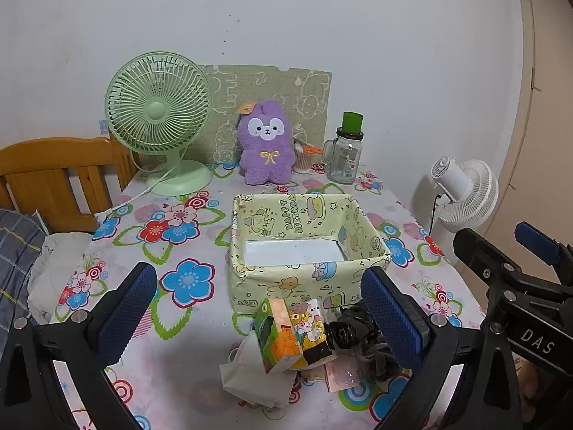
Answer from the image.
Of the two sideways gaps around the green desk fan, is the gap to the left border the smaller one?
A. no
B. yes
B.

If this photo were printed on clear film and viewed from the front, would the green desk fan be on the right or left of the purple toy?
A. left
B. right
A.

